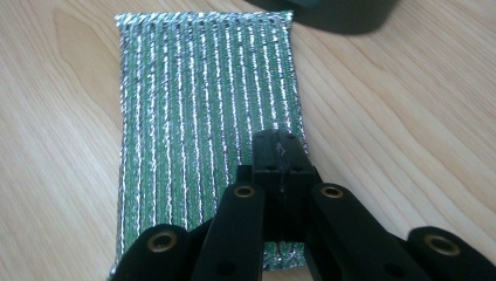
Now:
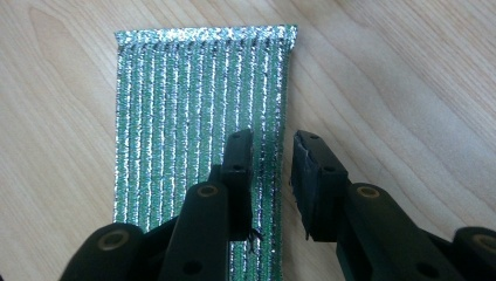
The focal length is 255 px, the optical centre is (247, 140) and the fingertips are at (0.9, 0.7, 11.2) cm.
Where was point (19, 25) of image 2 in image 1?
[37, 23]
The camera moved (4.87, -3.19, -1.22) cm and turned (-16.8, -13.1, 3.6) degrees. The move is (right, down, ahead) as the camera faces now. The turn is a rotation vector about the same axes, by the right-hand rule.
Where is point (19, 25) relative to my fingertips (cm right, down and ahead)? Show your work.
Match in image 1: (37, 23)
Lens distortion: small
Corrected for the turn = (37, 23) rotated by (16.8, 13.1, -3.6) degrees = (86, -42)
Parallax in x = 86 - 19 = 67 px
Pixels from centre = 86 - 247 = -161 px
Depth = (focal length * move right - pixels from centre * move ahead) / parallax = (255 * 4.87 - (-161) * (-1.22)) / 67 = (1241.85 - 196.42) / 67 = 1045.43 / 67 = 15.6 cm
Right of the camera = (x - centre x) * depth / focal length = (19 - 247) * 15.6 / 255 = -13.9 cm
Down from the camera = (y - centre y) * depth / focal length = (25 - 140) * 15.6 / 255 = -7.0 cm
From the fingertips = (right, down, depth) - fingertips = (-13.9, -7.0, 15.6) - (0.9, 0.7, 11.2) = (-14.8, -7.7, 4.4) cm
Would closing now pinch that exact spot? no
